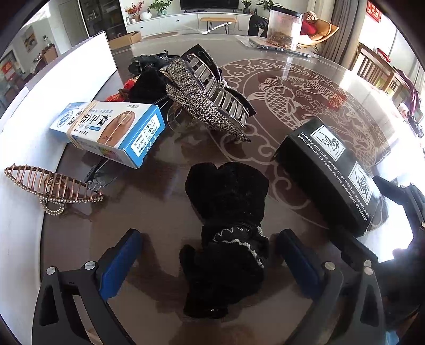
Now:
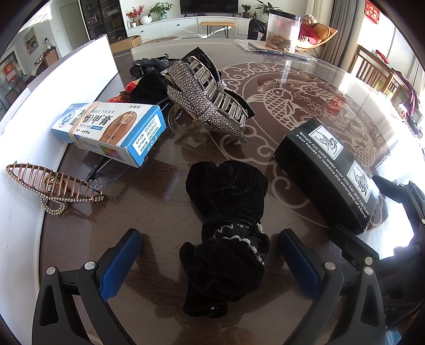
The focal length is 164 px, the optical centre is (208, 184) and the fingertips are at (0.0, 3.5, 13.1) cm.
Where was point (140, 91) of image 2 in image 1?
[139, 90]
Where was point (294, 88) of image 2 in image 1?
[296, 85]
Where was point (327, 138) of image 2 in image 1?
[329, 138]
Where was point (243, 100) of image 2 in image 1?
[244, 99]
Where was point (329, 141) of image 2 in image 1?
[331, 142]
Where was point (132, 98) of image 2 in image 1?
[131, 96]
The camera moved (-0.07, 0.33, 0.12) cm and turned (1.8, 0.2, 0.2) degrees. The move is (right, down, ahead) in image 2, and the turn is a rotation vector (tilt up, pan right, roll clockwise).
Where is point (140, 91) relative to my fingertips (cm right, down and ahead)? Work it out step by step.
In image 1: (139, 90)
Lens distortion: too large to triangulate
Depth ≈ 14.2 cm
Right of the camera ≈ -7.1 cm
Down from the camera ≈ -9.8 cm
From the fingertips = (right, down, depth) - fingertips = (-7.1, -9.8, 14.2) - (0.0, 3.5, 13.1) = (-7.1, -13.3, 1.1) cm
Between the fingers? no
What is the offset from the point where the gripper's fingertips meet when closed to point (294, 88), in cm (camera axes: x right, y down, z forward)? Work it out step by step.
In image 1: (296, 85)
Lens distortion: too large to triangulate
Depth ≈ 20.8 cm
Right of the camera ≈ 14.3 cm
Down from the camera ≈ -15.8 cm
From the fingertips = (right, down, depth) - fingertips = (14.3, -15.8, 20.8) - (0.0, 3.5, 13.1) = (14.3, -19.3, 7.7) cm
Between the fingers? no
